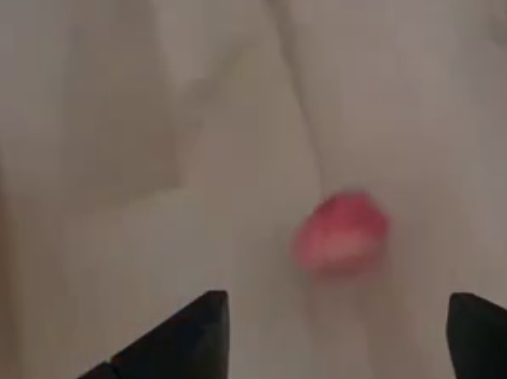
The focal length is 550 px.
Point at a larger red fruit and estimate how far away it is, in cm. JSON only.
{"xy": [341, 240], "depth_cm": 16.5}
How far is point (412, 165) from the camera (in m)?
0.190
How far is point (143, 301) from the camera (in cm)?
18.7
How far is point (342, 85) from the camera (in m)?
0.205
